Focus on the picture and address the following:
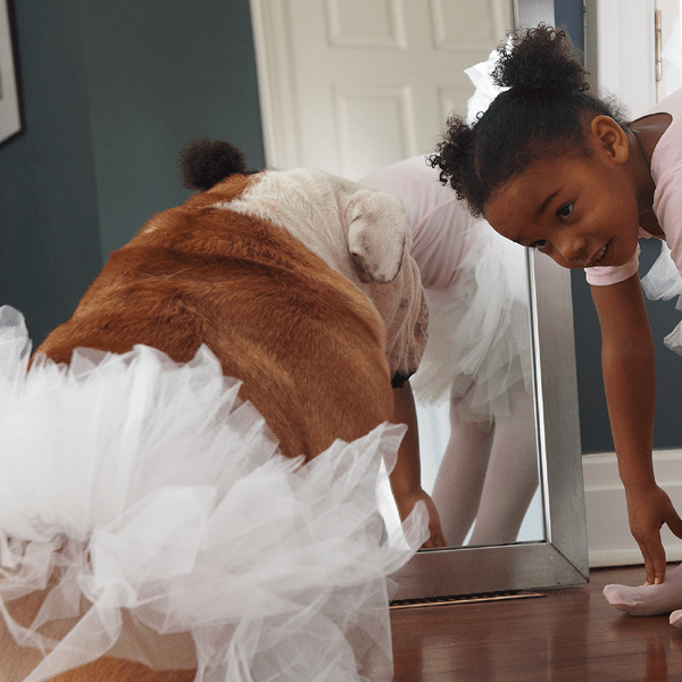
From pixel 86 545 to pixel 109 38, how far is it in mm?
774

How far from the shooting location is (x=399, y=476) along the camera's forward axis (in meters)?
1.65

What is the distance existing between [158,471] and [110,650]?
0.51 ft

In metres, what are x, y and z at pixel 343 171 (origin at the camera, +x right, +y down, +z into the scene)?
(0.00, -0.22, 1.68)

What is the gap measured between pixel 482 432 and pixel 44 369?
867 mm

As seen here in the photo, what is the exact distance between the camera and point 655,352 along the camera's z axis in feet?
5.79

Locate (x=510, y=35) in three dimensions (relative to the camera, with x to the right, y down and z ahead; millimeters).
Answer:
(234, -423, 1815)

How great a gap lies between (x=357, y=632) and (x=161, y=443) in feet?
0.91

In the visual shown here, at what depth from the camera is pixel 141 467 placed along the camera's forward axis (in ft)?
3.62

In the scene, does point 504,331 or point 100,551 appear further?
point 504,331

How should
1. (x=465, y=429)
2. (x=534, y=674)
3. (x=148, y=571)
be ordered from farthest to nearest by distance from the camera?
(x=465, y=429), (x=534, y=674), (x=148, y=571)

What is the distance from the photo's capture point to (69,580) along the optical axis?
42.7 inches

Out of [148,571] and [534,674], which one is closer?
[148,571]

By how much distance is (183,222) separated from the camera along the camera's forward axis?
1533 mm

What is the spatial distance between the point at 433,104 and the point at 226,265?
447 millimetres

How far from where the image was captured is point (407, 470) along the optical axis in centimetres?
167

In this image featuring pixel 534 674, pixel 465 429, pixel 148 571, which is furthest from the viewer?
pixel 465 429

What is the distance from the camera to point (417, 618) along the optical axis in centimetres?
189

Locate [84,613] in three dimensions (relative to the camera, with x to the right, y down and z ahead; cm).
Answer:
(-22, 23, 108)

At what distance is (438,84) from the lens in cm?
175

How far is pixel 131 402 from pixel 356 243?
1.85 feet

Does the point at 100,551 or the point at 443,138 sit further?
the point at 443,138

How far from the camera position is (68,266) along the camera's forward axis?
5.21 ft
